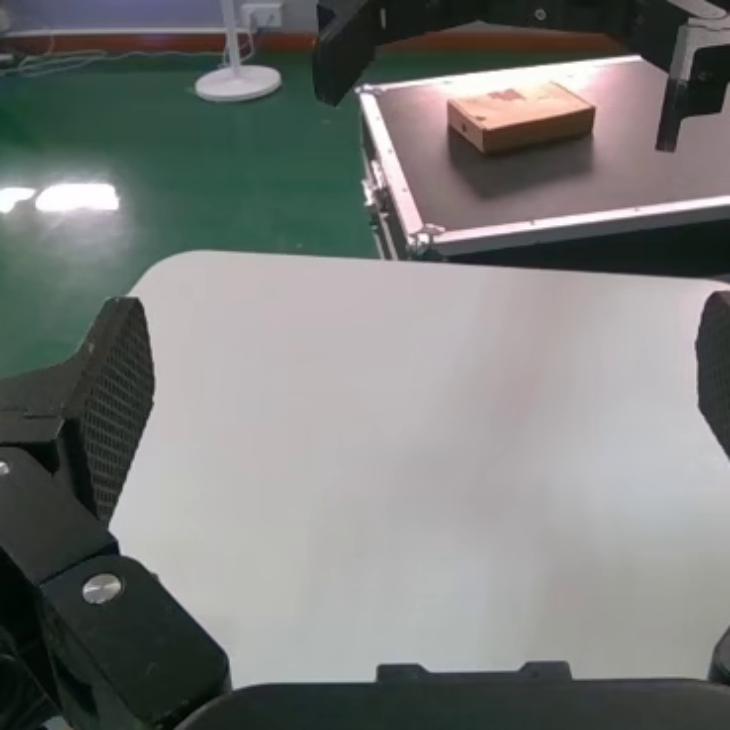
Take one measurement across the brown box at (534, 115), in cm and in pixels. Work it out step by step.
Real size ≈ 27.0 cm
Endpoints: (454, 129), (593, 106)
Size in the image = √((593 - 454)² + (129 - 106)²) = 141 px
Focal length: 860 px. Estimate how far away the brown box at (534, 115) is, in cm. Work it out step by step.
Depth = focal length · real size / size in the image = 860 · 27.0 / 141 = 164.7 cm
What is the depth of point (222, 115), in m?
3.28
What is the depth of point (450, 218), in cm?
138.8
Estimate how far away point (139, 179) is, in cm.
285.5
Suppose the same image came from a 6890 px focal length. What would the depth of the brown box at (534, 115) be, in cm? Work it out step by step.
Depth = focal length · real size / size in the image = 6890 · 27.0 / 141 = 1319.4 cm
